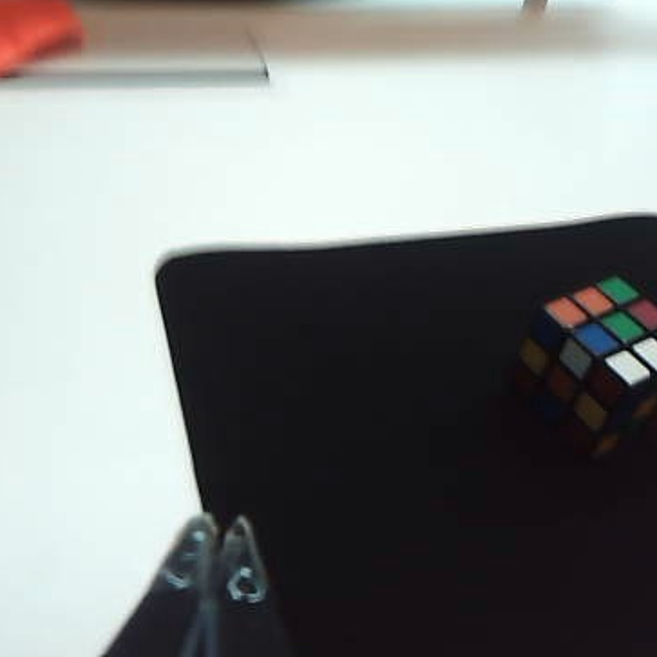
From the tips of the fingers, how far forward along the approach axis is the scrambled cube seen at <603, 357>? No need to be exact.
about 24 cm

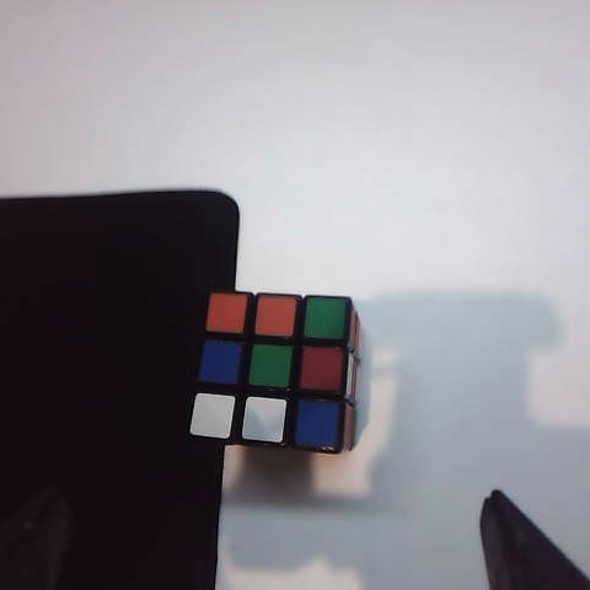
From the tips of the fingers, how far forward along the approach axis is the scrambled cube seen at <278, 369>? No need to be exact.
about 10 cm

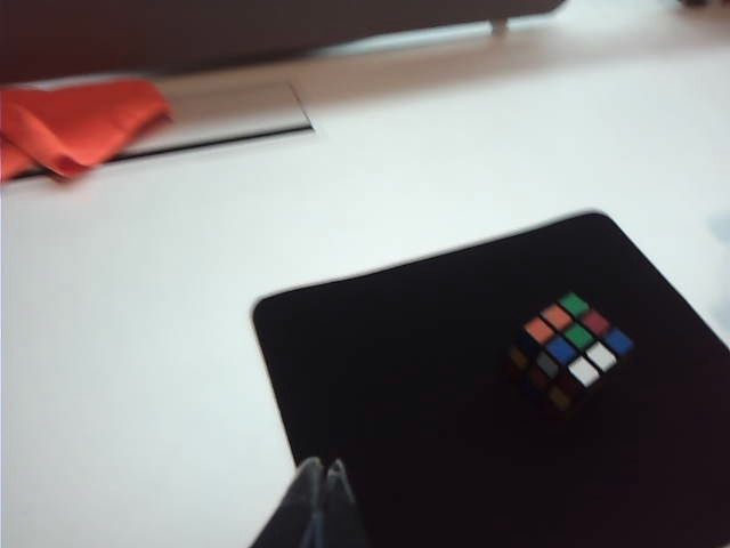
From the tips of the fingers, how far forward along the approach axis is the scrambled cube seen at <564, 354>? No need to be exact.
about 22 cm

